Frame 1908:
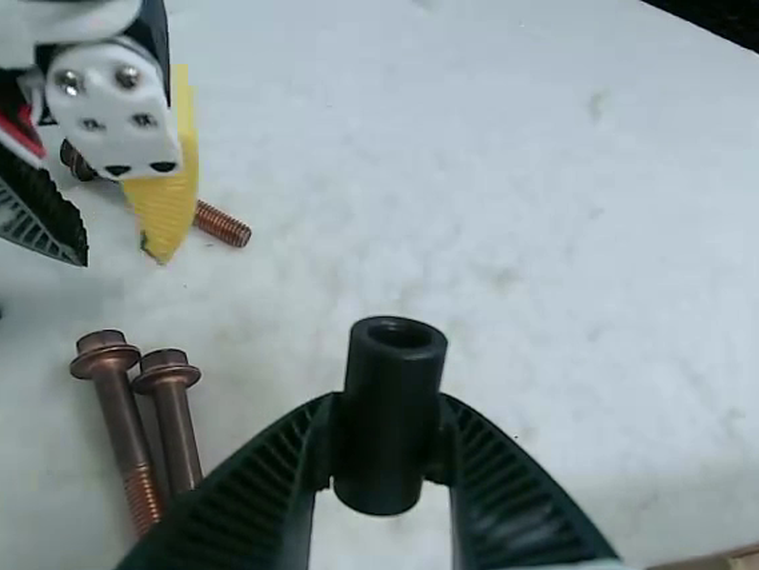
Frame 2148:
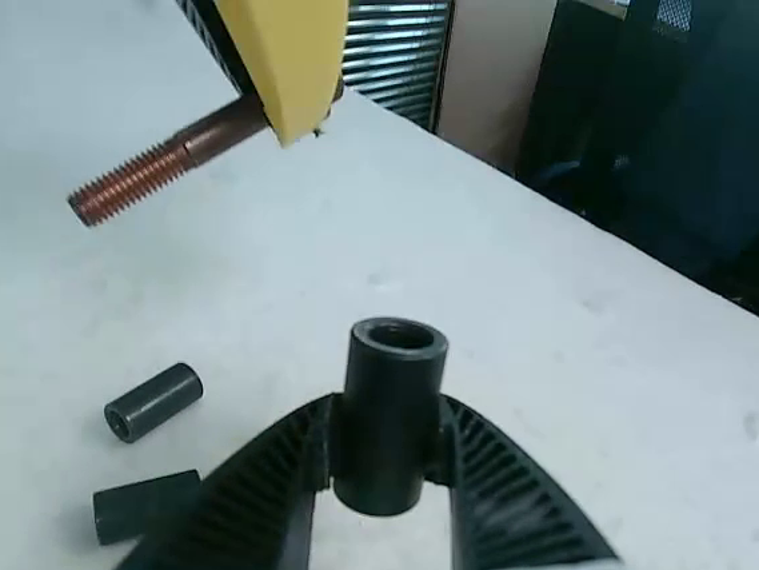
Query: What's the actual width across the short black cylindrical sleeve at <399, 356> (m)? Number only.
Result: 0.021
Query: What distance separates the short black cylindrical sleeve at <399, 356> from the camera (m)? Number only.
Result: 0.116
